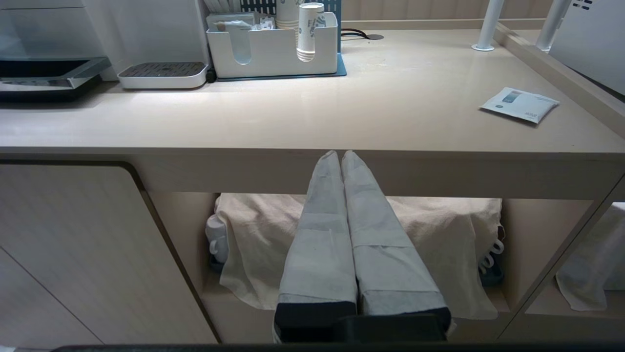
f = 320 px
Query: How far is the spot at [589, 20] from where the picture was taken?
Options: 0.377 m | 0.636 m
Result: 0.636 m
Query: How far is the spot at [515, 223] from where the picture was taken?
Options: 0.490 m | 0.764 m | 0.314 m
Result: 0.764 m
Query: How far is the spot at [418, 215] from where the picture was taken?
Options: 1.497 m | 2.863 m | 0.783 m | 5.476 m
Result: 0.783 m
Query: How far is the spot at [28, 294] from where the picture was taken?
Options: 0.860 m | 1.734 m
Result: 0.860 m
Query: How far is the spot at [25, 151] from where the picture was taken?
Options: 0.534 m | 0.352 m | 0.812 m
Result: 0.534 m
